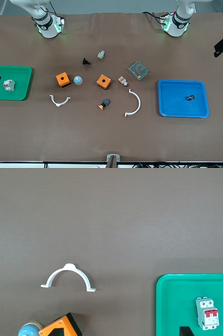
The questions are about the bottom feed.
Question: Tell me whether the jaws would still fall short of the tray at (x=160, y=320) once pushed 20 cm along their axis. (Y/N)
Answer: Y

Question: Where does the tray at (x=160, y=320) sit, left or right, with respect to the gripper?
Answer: Going by the photo, right.

